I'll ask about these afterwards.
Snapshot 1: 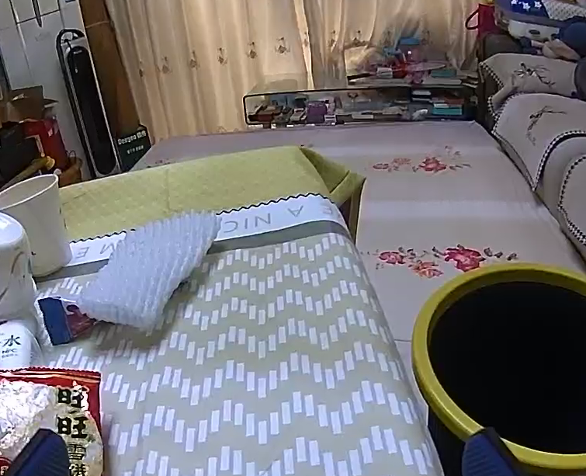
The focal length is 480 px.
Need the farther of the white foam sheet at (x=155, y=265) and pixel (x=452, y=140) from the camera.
Pixel (x=452, y=140)
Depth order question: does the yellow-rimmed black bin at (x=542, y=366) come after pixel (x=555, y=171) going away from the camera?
No
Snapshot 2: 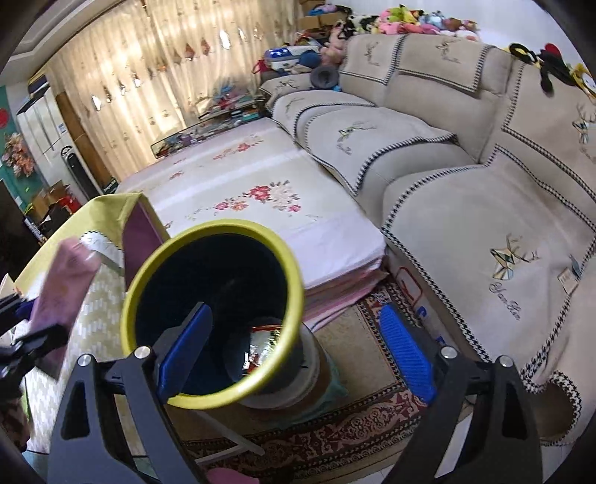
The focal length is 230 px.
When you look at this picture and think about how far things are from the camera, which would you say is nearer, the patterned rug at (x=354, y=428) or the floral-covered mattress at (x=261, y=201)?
The patterned rug
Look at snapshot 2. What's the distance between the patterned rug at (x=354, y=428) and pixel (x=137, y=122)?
Around 319.2 cm
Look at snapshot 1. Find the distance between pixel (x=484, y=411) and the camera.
Around 49.5 cm
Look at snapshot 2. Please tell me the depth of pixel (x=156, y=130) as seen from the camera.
Around 210.3 cm
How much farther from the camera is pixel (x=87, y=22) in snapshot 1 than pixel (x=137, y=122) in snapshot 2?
55.6 cm
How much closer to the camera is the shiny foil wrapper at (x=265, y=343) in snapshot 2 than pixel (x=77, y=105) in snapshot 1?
193.7 cm
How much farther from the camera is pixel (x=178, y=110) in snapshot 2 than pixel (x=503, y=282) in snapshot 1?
167.7 cm
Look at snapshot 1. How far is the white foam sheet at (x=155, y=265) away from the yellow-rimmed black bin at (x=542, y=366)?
Around 40.2 cm
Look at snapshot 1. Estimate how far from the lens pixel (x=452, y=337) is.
Around 42.5 cm
